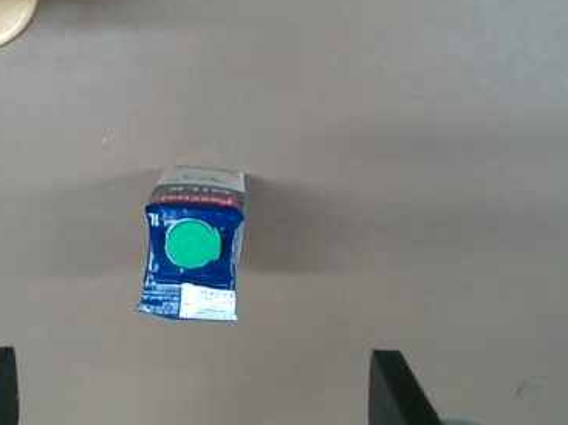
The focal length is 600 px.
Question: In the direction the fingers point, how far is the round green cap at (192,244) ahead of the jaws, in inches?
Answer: The round green cap at (192,244) is 9.1 in ahead.

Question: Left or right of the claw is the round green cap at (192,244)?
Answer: From what I can see, left.

